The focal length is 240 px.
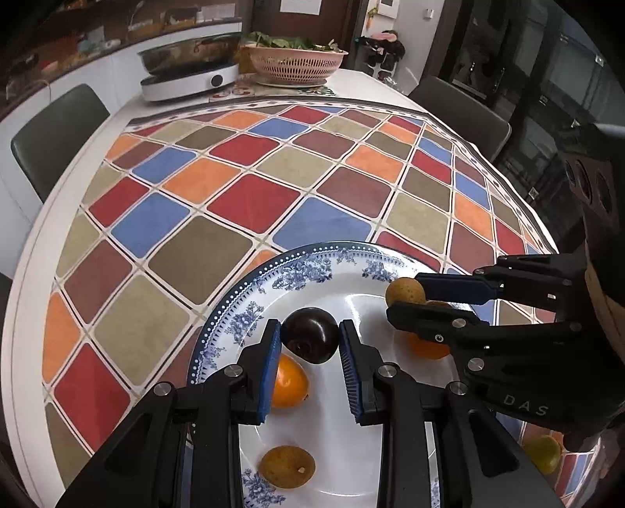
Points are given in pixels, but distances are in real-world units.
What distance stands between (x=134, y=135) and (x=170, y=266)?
320mm

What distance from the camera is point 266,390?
2.98 inches

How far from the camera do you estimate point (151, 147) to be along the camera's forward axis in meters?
0.264

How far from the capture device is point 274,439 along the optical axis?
0.112 metres

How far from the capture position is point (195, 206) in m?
0.207

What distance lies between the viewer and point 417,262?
18.3 cm

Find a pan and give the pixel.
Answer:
(190, 54)

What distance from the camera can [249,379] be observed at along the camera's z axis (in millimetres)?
76

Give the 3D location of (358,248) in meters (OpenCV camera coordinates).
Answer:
(0.038, -0.013, 0.183)

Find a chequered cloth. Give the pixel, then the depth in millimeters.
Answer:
(241,183), 230 millimeters

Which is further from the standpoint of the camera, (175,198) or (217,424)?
(175,198)

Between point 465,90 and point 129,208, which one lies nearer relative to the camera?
point 129,208

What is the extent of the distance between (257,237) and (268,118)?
254 mm

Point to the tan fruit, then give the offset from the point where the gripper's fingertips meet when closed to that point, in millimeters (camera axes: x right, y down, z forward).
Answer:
[404, 291], offset (58, -19, 6)

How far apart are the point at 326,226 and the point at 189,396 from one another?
17.5cm

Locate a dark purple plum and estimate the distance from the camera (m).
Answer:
(310, 341), 0.107 m

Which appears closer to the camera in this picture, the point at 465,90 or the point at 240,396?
the point at 240,396

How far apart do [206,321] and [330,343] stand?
91mm

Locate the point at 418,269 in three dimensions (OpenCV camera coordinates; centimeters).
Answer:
(8.8, 0.3, 18.0)

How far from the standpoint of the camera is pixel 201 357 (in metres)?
0.124

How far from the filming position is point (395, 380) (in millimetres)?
72

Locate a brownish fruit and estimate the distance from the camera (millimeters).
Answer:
[287, 467], 87 millimeters

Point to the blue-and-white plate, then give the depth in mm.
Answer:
(249, 308), 149 mm
